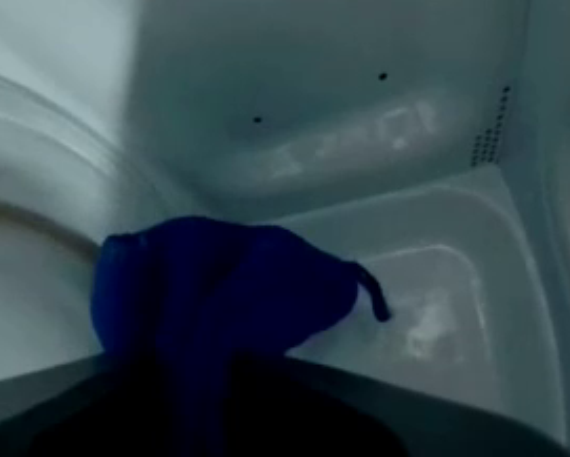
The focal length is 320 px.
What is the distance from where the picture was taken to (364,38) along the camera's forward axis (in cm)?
11.7

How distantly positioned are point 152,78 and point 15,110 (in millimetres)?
57

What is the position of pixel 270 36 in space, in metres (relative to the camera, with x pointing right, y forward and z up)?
(-0.003, 0.113, 0.075)

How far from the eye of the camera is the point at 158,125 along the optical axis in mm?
130

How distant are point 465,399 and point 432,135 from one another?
0.13m

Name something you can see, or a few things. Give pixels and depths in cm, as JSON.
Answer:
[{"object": "dark blue cloth", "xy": [209, 287], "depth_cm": 10.9}]

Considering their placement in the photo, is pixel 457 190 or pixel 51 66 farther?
pixel 457 190

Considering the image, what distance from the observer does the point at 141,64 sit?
10.7 cm

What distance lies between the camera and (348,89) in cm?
14.0

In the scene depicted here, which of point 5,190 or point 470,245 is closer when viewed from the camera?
point 5,190

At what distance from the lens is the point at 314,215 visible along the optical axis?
0.20 m

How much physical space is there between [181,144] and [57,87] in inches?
2.53

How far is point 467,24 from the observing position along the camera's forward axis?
0.337 feet

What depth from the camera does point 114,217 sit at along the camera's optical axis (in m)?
0.12

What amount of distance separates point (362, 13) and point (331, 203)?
107 mm

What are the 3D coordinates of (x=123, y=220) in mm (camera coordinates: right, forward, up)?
(-67, 120, 3)

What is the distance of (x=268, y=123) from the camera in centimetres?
15.4

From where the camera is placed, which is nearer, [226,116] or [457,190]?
[226,116]
